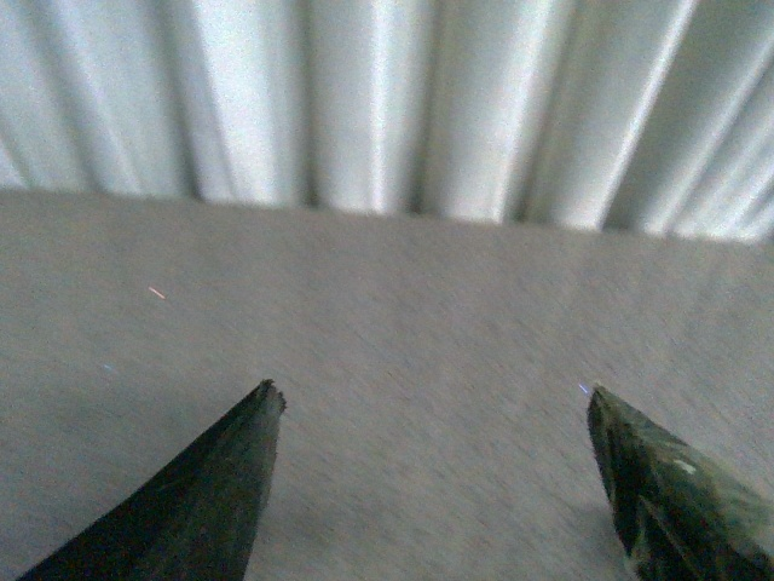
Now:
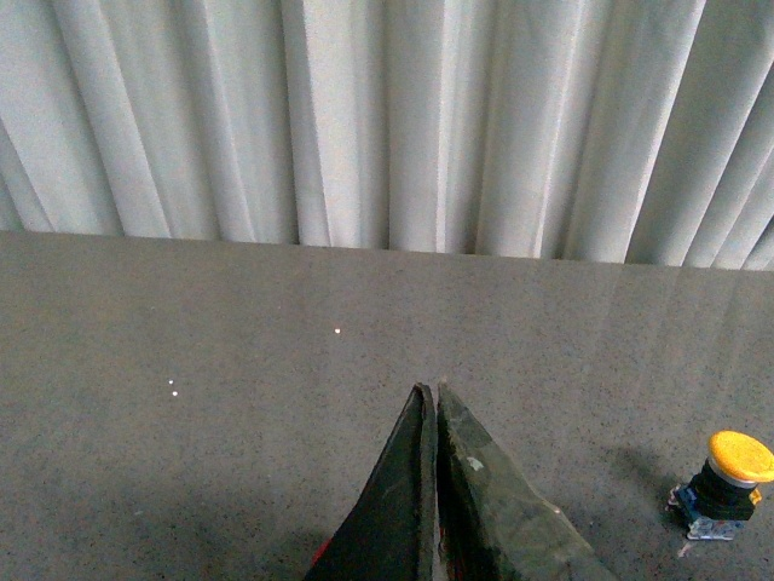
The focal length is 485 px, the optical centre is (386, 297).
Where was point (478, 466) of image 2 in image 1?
on the gripper
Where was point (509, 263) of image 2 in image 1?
[462, 228]
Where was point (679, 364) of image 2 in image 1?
[659, 374]
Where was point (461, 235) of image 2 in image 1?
[404, 187]
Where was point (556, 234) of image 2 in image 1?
[518, 192]
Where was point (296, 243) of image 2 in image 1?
[197, 193]
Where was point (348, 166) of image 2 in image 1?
[256, 95]
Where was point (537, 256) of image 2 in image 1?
[496, 216]
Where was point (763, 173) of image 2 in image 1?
[771, 130]
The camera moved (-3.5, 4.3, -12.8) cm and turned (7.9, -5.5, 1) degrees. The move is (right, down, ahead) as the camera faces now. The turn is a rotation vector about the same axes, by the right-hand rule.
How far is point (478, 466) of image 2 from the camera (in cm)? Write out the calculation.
In image 1: it moves with the camera, so can't triangulate
Estimated depth ~ 7.3 cm
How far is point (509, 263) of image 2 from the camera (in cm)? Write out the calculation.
In image 1: (462, 228)
Lens distortion: small
Without the rotation = (462, 228) rotated by (-7.9, 5.5, -1) degrees = (509, 293)
Parallax in y = 293 - 263 = 30 px
Pixels from centre = 293 - 297 = -4 px
Depth = (focal length * move down - pixels from centre * move ahead) / parallax = (485 * 4.3 - (-4) * (-12.8)) / 30 = (2085.5 - 51.2) / 30 = 2034.3 / 30 = 67.8 cm
